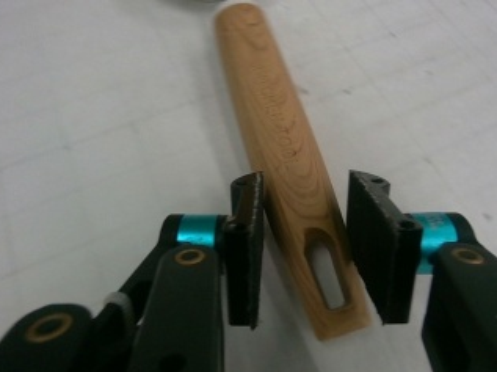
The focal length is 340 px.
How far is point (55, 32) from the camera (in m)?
0.15
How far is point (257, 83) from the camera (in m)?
0.10
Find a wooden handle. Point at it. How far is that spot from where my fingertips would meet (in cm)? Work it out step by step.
Where the fingertips would meet: pixel (297, 208), depth ≈ 11.2 cm
Wooden handle: pixel (301, 209), depth ≈ 9.1 cm
Forward = object depth − fingertip depth = 9.1 − 11.2 = -2.1 cm
Right of the fingertips ≈ -0.1 cm
Down from the fingertips ≈ -0.1 cm
Straight-line distance = √(forward² + right² + down²) = √((-2.1)² + (-0.1)² + (-0.1)²) = 2.1 cm
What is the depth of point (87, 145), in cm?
12.4
